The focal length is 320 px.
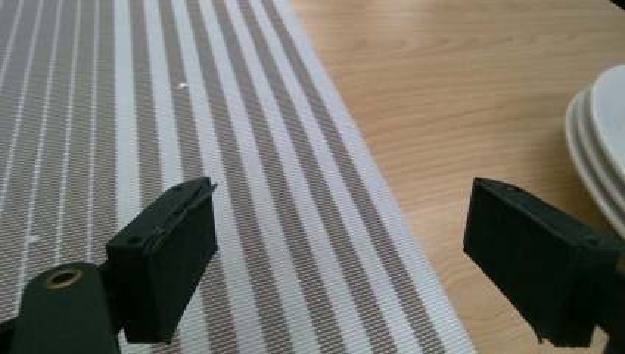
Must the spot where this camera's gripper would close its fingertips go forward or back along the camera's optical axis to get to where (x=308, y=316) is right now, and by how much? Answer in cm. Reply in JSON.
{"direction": "forward", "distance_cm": 3.3}

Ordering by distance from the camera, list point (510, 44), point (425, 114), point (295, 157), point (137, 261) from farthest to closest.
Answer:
point (510, 44) → point (425, 114) → point (295, 157) → point (137, 261)

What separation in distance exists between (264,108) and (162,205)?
150 millimetres

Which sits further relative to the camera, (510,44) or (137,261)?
(510,44)

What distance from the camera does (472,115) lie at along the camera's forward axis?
0.829 ft

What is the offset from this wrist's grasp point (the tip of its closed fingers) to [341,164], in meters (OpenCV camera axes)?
(0.008, -0.014, 0.087)

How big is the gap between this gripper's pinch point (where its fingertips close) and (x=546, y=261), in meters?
0.061

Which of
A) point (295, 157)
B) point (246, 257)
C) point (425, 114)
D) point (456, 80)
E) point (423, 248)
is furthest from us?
point (456, 80)

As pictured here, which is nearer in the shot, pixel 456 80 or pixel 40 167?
pixel 40 167

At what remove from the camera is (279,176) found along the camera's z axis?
187 millimetres

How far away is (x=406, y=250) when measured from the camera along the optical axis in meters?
0.173

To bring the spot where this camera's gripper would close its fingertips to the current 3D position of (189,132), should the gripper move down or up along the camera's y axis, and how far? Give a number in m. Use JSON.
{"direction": "up", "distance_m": 0.034}

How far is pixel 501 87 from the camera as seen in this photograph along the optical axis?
0.283 m

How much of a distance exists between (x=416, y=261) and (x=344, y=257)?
4.0cm

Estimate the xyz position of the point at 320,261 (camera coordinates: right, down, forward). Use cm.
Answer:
(0.5, 4.3, 16.1)

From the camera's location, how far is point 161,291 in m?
0.066

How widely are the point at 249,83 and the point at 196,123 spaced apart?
0.052m

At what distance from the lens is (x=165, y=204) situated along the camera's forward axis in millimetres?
78

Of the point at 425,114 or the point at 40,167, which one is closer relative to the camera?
the point at 40,167

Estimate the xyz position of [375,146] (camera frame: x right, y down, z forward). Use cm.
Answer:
(4.3, -2.0, 21.5)

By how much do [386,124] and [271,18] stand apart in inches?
5.80

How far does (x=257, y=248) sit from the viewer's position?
0.160 metres

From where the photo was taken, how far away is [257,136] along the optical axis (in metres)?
0.202

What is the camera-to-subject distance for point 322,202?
0.181 m

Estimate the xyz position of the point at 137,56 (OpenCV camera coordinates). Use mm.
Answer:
(-124, -85, 226)

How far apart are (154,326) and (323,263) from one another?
10.4cm

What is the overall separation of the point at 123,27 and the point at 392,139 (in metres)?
0.220
